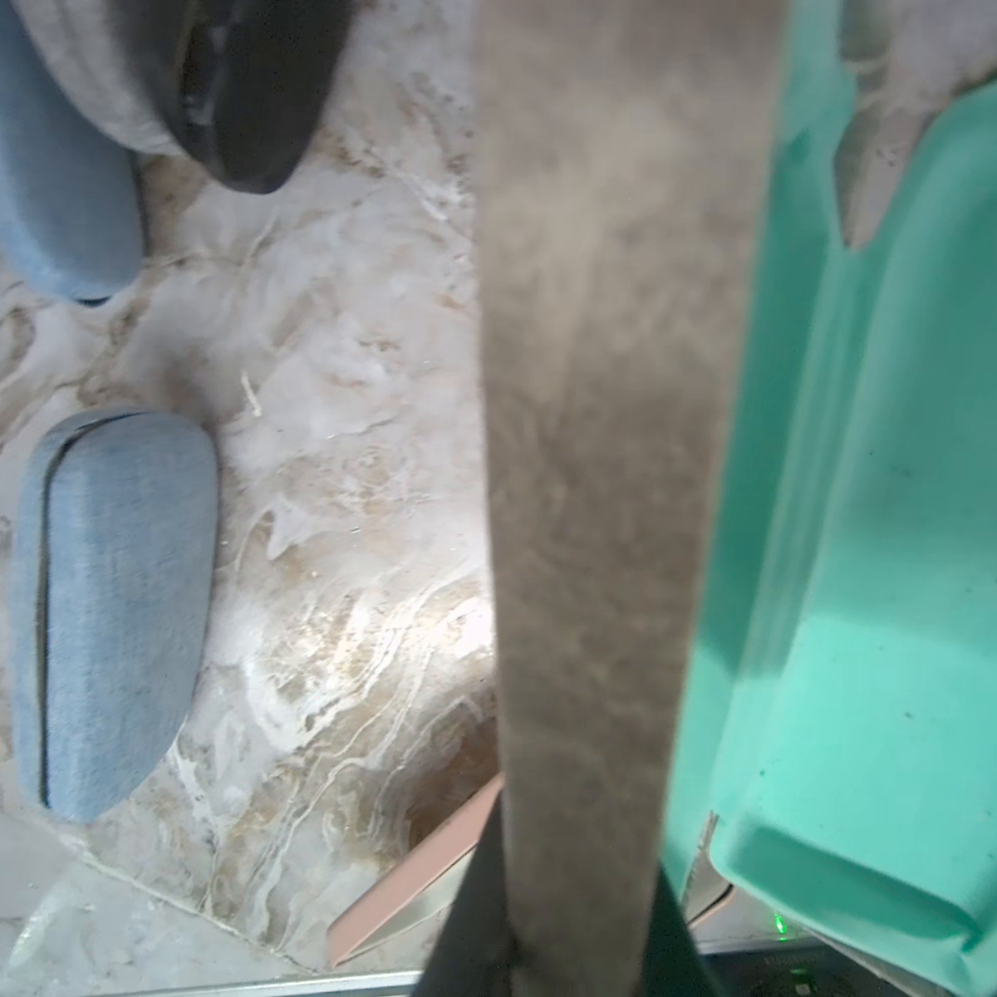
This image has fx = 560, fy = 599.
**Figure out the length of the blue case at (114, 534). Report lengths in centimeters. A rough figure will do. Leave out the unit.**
15

